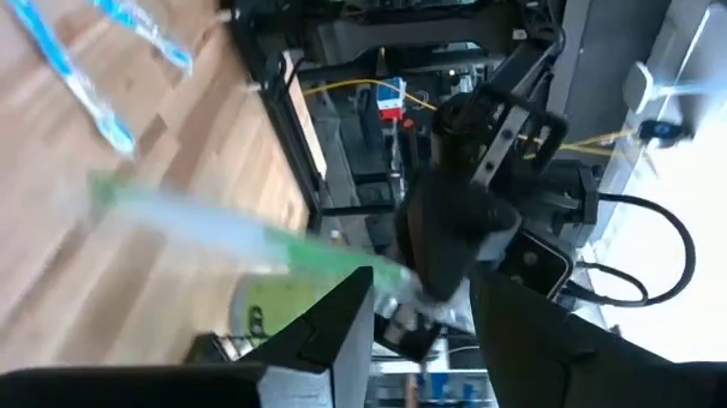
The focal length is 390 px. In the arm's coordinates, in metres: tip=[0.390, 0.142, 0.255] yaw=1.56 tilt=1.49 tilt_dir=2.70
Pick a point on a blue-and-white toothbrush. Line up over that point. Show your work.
Blue-and-white toothbrush: at (112, 127)
Going straight down, the gripper lands: left of the image
Offset right in the image ≈ 0.041 m
Offset up in the image ≈ 0.210 m
Image right, in the arm's axes = (cos(yaw), sin(yaw)) = (cos(1.56), sin(1.56)) = (0.011, 1.000)
Image up, in the arm's axes = (-sin(yaw), cos(yaw)) = (-1.000, 0.011)
Move = offset right × image right + offset up × image up = 0.041 × (0.011, 1.000) + 0.210 × (-1.000, 0.011) = (-0.210, 0.043) m
Target = tip + move = (0.390, 0.142) + (-0.210, 0.043) = (0.180, 0.185) m
Length of the move = √((-0.210)² + 0.043²) = 0.214 m
Lined up before moving (within 0.02 m)? 0.214 ≥ 0.02, so no
